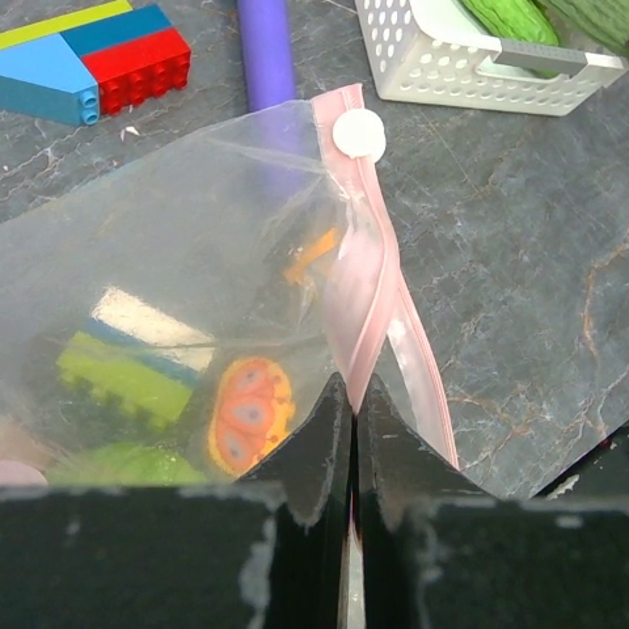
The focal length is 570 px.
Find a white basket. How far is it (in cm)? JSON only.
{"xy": [442, 64], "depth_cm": 40.0}
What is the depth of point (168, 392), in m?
0.279
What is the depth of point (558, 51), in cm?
40.8
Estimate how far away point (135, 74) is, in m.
0.336
